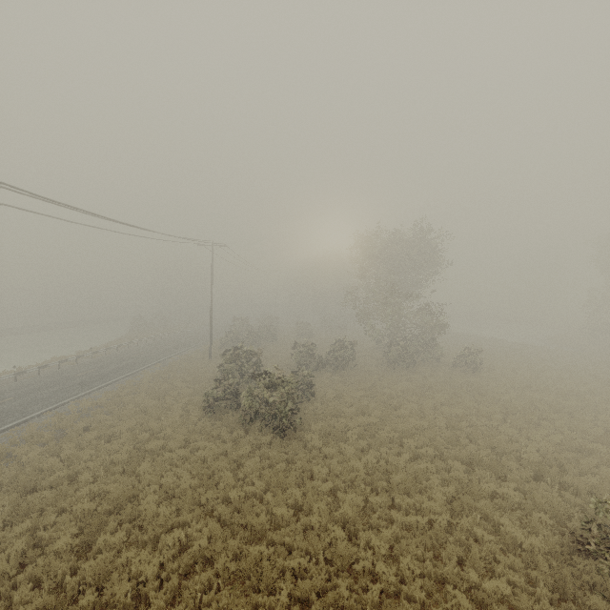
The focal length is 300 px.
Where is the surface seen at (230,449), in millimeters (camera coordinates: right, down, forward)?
(-3325, 6417, 13555)

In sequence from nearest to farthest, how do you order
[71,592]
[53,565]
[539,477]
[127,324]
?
[71,592]
[53,565]
[539,477]
[127,324]

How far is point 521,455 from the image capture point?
41.8 ft

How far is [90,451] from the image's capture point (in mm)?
13344

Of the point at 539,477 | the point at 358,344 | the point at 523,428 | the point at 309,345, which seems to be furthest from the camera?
the point at 358,344

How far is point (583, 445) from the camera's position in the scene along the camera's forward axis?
1360 cm

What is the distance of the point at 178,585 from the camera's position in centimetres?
754

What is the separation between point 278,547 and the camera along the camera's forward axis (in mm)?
8273

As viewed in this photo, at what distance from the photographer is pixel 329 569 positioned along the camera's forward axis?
7859 millimetres

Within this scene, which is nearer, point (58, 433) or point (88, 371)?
point (58, 433)

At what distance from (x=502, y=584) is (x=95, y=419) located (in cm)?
1890

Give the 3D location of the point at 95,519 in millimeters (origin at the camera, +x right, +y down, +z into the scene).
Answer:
(-6066, 6232, 8844)

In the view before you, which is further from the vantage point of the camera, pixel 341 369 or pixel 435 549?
pixel 341 369

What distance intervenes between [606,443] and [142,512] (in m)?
19.2

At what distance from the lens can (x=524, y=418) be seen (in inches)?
641

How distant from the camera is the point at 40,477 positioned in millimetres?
11641

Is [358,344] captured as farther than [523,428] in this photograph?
Yes

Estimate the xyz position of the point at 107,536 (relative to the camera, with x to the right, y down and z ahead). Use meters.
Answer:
(-5.65, 6.61, 8.72)

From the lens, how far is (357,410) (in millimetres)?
17984
